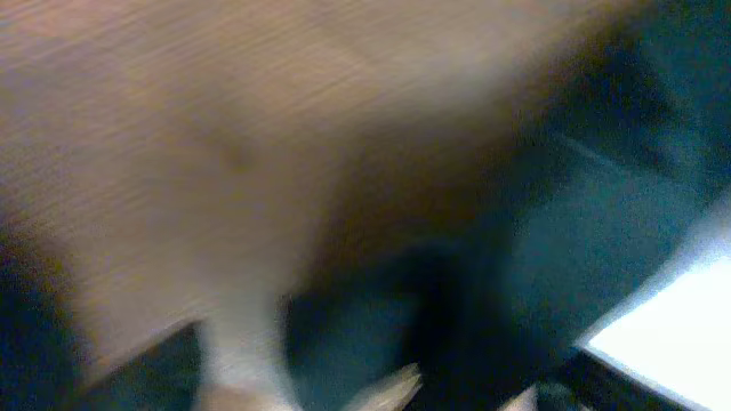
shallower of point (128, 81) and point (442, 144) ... Point (128, 81).
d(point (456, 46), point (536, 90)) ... 4.1 cm.
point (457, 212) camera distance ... 15.6 cm.
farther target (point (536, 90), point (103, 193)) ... Point (536, 90).
